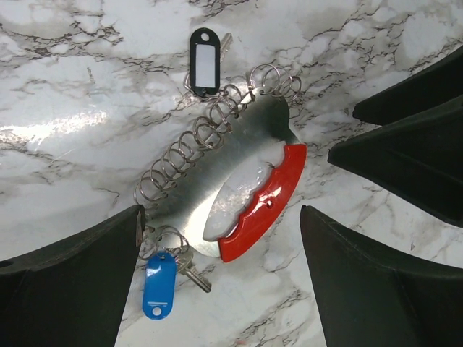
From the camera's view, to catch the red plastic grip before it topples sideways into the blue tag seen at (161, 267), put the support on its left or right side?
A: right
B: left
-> B
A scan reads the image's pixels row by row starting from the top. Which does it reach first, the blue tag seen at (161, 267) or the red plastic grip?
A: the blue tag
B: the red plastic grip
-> B
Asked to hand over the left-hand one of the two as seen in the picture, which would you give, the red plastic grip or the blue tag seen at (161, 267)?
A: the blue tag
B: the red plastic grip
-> A
